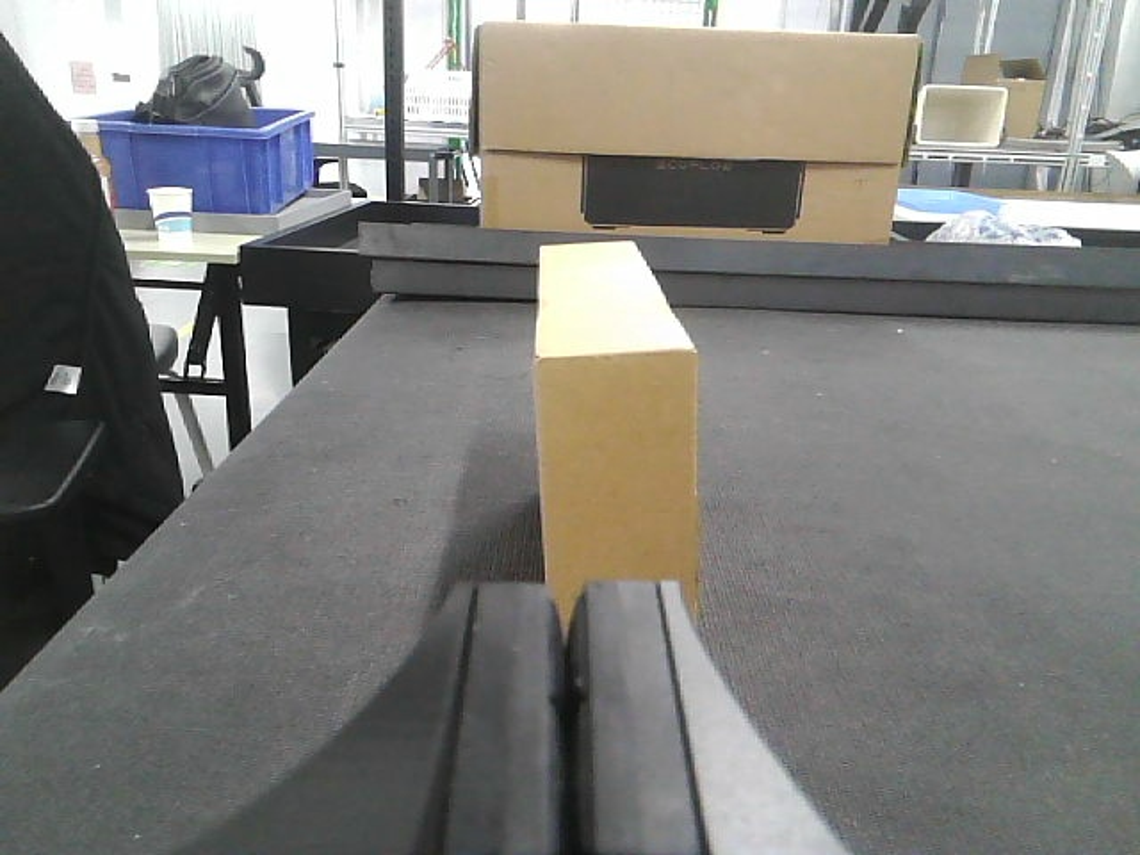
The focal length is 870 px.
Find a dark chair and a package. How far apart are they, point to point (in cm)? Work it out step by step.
Dark chair: at (54, 430), depth ≈ 91.9 cm
Package: at (615, 417), depth ≈ 29.7 cm
Difference across the image ≈ 54.4 cm
Depth difference = 91.9 − 29.7 = 62.2 cm
Total distance = √(difference across the image² + depth difference²) = √(54.4² + 62.2²) = 82.6 cm
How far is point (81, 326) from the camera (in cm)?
99.6
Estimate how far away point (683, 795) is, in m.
0.073
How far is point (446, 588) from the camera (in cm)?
42.8
